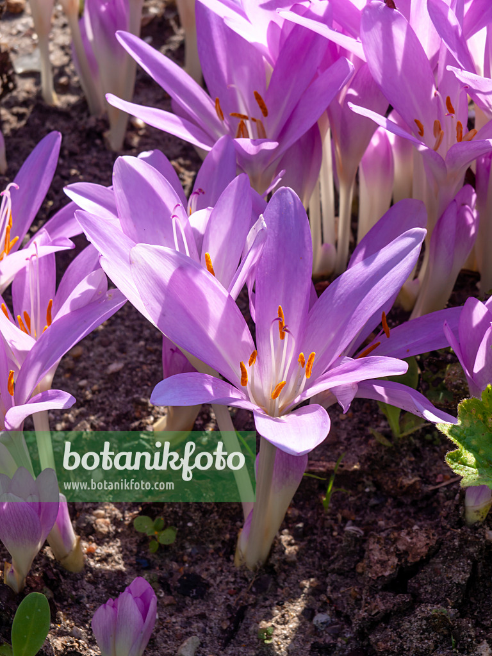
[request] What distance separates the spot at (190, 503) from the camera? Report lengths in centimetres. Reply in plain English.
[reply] From the lens, the spot at (190, 503) is about 53.5 cm away.
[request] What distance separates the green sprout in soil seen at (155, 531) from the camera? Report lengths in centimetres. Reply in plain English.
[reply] From the lens, the green sprout in soil seen at (155, 531) is about 52.1 cm away.
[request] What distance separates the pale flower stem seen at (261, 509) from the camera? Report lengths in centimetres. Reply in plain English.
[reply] From the lens, the pale flower stem seen at (261, 509) is about 47.5 cm away.
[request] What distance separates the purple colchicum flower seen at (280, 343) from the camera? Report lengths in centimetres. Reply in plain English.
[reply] From the lens, the purple colchicum flower seen at (280, 343) is about 45.6 cm away.
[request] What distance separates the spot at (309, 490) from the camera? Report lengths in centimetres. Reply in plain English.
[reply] From the lens, the spot at (309, 490) is about 54.3 cm away.
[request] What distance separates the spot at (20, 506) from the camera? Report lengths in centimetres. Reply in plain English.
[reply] From the lens, the spot at (20, 506) is about 44.6 cm away.
